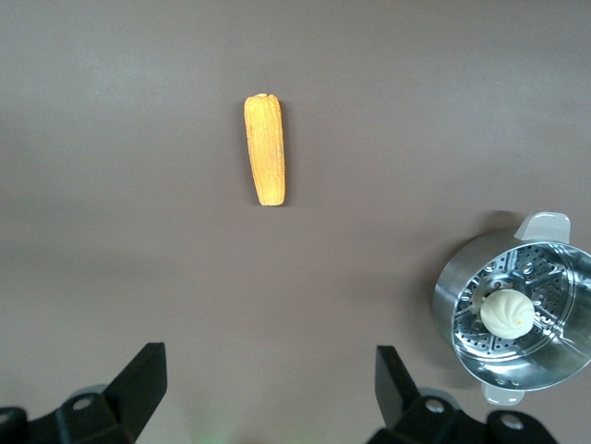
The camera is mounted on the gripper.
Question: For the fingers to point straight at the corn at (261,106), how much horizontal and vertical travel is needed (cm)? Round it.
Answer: 3 cm left and 18 cm up

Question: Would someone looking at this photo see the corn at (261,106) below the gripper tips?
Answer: no

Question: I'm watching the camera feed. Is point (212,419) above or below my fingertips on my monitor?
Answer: below

